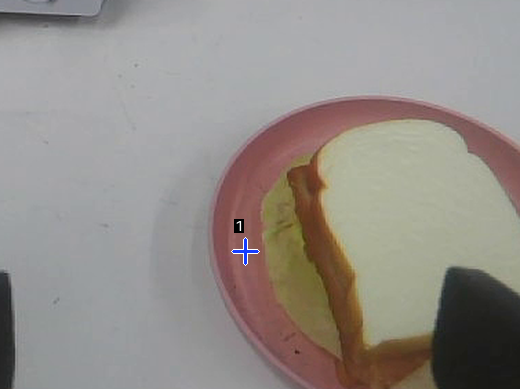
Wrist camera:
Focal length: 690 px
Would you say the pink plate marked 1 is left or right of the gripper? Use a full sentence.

In the photo, the pink plate marked 1 is found to the right of the gripper.

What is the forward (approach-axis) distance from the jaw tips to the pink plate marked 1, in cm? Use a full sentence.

For the fingertips to be even with the pink plate marked 1, the arm must advance 24.7 centimeters.

